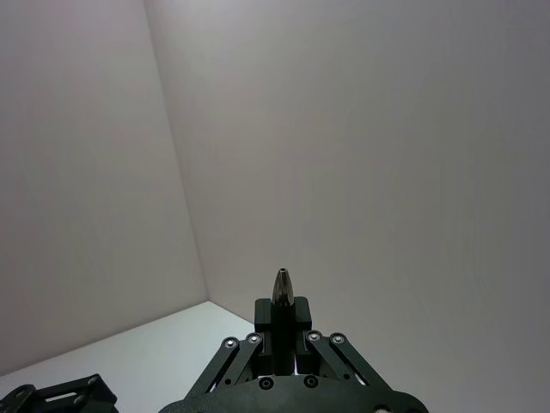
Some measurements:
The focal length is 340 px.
Find which of pixel (117, 154) and pixel (522, 159) lies farther from the camera.
Answer: pixel (117, 154)
Compared with pixel (363, 163), is pixel (61, 87) closer to the camera?
Answer: Nope
Going by depth from the camera, is pixel (260, 212) the nearer one relative to pixel (308, 17)?
Answer: Nope
Estimate the distance that separates pixel (239, 337) and pixel (61, 87). Use millimeters.
Answer: 677
Find the depth of pixel (239, 337). Use millimeters.
Answer: 677
